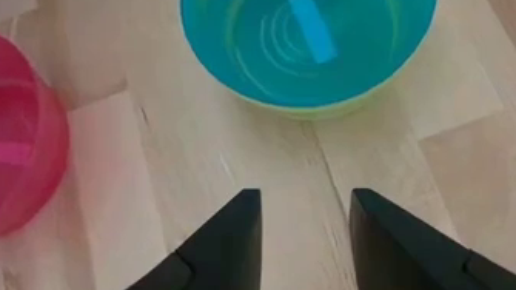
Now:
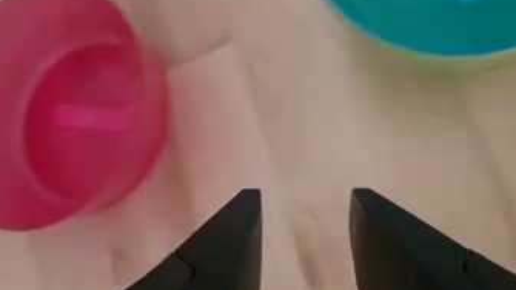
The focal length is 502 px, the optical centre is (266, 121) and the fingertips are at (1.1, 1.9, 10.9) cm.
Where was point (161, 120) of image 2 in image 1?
[60, 155]
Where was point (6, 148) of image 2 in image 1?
out of view
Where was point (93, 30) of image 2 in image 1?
[1, 72]
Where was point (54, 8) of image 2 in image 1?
out of view
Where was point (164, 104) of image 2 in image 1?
[63, 140]
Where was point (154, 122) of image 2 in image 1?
[53, 155]
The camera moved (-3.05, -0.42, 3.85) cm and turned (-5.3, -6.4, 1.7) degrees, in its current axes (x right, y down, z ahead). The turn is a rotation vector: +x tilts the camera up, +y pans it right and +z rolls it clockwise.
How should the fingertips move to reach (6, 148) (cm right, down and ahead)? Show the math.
Same point in image 1: out of view, so can't triangulate
Estimated depth ~ 26.6 cm
Right of the camera = (x - centre x) * depth / focal length = (6 - 266) * 26.6 / 502 = -13.8 cm
Down from the camera = (y - centre y) * depth / focal length = (148 - 121) * 26.6 / 502 = 1.4 cm
From the fingertips = (right, down, depth) - fingertips = (-13.8, 1.4, 26.6) - (1.1, 1.9, 10.9) = (-14.9, -0.5, 15.7) cm
If I closed now, would that point be between the fingertips? no
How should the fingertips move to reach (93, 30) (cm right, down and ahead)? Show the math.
Same point in image 1: (1, 72)
Lens distortion: small
With the camera's turn undone = (1, 72) rotated by (5.3, 6.4, -1.7) degrees = (64, 35)
Disparity in x = 64 - 93 = -29 px
Pixels from centre = 64 - 266 = -202 px
Depth = (focal length * move right - pixels from centre * move ahead) / disparity = (502 * (-3.05) - (-202) * 3.85) / (-29) = (-1531.1 - (-777.7)) / (-29) = -753.4 / (-29) = 26.0 cm
Right of the camera = (x - centre x) * depth / focal length = (93 - 266) * 26.0 / 502 = -9.0 cm
Down from the camera = (y - centre y) * depth / focal length = (30 - 121) * 26.0 / 502 = -4.7 cm
From the fingertips = (right, down, depth) - fingertips = (-9.0, -4.7, 26.0) - (1.1, 1.9, 10.9) = (-10.1, -6.6, 15.1) cm
If I closed now, would that point be between the fingertips? no
